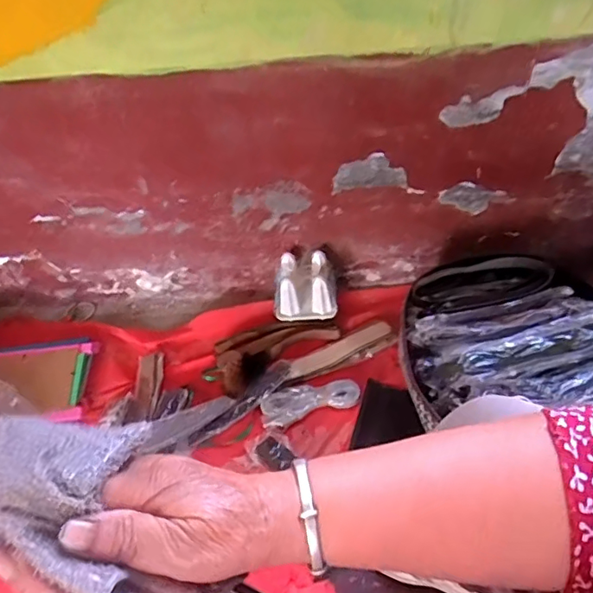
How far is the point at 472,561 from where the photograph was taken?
0.281m

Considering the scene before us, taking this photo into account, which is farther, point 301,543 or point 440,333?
point 440,333

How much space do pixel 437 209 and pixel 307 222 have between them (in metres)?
0.256

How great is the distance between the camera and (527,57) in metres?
0.799

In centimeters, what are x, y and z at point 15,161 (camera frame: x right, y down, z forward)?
(-51.0, -24.6, 95.8)

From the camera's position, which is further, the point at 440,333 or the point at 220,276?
the point at 220,276

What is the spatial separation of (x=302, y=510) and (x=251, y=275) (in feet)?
2.955

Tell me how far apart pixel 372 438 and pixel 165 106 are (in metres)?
0.693

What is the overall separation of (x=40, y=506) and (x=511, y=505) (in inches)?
9.31

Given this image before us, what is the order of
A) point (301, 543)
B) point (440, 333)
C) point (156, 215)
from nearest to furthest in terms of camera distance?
1. point (301, 543)
2. point (440, 333)
3. point (156, 215)

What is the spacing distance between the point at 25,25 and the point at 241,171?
15.73 inches

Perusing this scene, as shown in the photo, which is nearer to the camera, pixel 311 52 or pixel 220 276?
pixel 311 52

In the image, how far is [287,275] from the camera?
3.483 feet

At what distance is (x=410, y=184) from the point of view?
0.970m

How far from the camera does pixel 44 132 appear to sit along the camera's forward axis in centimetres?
93.6

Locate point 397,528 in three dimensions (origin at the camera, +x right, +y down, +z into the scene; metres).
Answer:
(0.054, 0.123, 0.281)

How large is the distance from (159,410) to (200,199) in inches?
15.56

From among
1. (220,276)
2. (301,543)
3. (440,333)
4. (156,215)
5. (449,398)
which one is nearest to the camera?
(301,543)

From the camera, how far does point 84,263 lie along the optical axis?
112.8 cm

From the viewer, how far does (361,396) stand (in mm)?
956

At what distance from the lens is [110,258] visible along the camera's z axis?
1.114m

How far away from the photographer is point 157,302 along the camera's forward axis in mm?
1193

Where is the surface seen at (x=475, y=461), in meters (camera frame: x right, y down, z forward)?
(0.101, 0.093, 0.296)
